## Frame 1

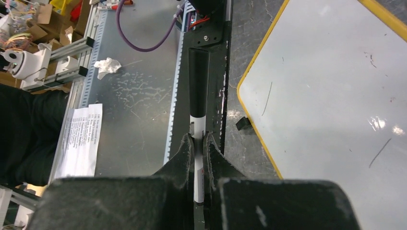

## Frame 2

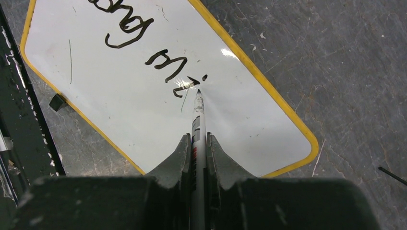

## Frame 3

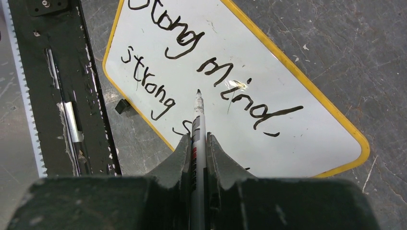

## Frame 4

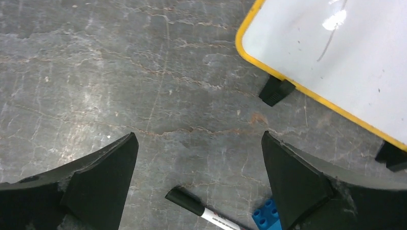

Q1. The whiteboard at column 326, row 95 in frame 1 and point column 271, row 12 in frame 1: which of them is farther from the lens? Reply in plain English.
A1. Point column 271, row 12 in frame 1 is deeper.

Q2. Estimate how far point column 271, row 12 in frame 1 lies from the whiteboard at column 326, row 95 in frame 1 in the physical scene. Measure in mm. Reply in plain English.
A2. Around 258 millimetres, point to point.

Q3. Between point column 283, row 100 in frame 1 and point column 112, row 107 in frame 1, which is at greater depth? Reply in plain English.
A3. Point column 112, row 107 in frame 1, it's more distant.

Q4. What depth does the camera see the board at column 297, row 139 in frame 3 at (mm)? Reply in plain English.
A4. I'd say 204 millimetres.

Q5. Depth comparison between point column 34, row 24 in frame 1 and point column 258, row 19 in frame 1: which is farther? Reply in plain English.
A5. My answer is point column 34, row 24 in frame 1.

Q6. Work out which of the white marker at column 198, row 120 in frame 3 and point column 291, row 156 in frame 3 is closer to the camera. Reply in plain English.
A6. Pretty sure it's the white marker at column 198, row 120 in frame 3.

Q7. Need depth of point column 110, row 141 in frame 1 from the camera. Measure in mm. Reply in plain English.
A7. Maybe 535 millimetres.

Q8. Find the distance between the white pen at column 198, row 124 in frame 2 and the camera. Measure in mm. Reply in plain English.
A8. Around 150 millimetres.

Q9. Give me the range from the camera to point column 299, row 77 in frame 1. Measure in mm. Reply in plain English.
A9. About 230 millimetres.

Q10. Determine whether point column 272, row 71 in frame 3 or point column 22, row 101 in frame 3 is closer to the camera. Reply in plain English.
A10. I'd say point column 272, row 71 in frame 3.

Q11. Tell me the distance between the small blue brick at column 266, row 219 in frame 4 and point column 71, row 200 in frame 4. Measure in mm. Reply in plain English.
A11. ~195 millimetres

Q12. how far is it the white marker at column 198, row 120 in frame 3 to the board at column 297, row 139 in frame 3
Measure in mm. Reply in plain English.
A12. Roughly 111 millimetres.

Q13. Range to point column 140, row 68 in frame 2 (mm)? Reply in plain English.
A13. Maybe 205 millimetres.

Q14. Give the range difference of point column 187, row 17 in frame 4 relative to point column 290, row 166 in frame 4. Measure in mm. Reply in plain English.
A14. by 116 millimetres

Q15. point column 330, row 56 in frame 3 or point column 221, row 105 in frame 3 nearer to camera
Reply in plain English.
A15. That would be point column 221, row 105 in frame 3.

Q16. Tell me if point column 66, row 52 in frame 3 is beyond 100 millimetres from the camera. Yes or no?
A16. yes

